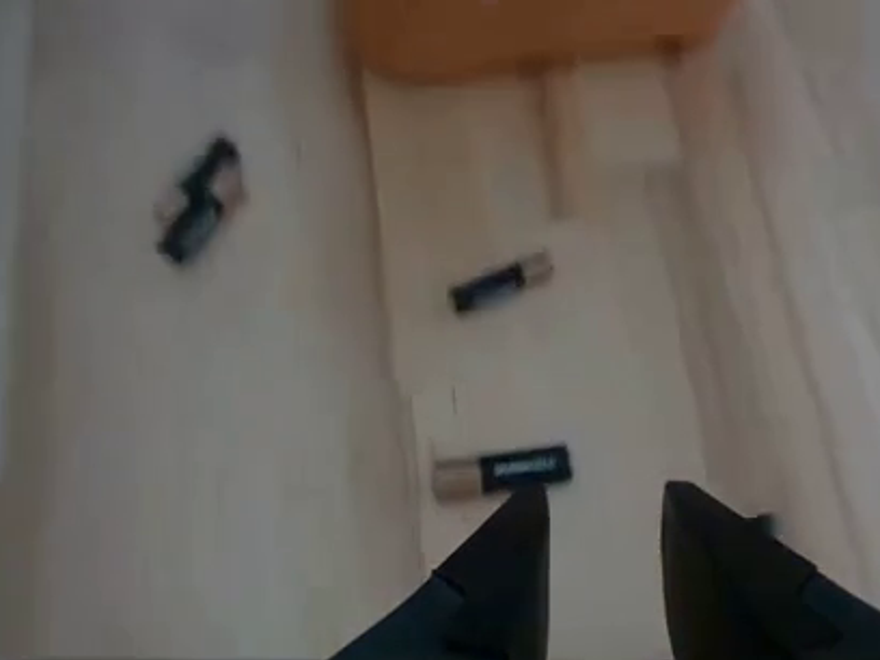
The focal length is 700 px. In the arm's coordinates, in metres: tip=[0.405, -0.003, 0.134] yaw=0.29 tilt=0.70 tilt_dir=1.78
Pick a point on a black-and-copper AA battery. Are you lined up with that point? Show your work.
Black-and-copper AA battery: pixel (523, 272)
Going straight down, the gripper lands at: (520, 583)
Gap right in the image ≈ -0.001 m
Gap up in the image ≈ 0.117 m
Image right, in the arm's axes = (cos(yaw), sin(yaw)) = (cos(0.29), sin(0.29)) = (0.958, 0.286)
Image up, in the arm's axes = (-sin(yaw), cos(yaw)) = (-0.286, 0.958)
Move = gap right · image right + gap up · image up = -0.001 · (0.958, 0.286) + 0.117 · (-0.286, 0.958) = (-0.034, 0.112) m
New position = tip + move = (0.405, -0.003) + (-0.034, 0.112) = (0.371, 0.109) m
Length of the move = √((-0.034)² + 0.112²) = 0.117 m
Lined up (within 0.02 m)? 0.117 ≥ 0.02, so no
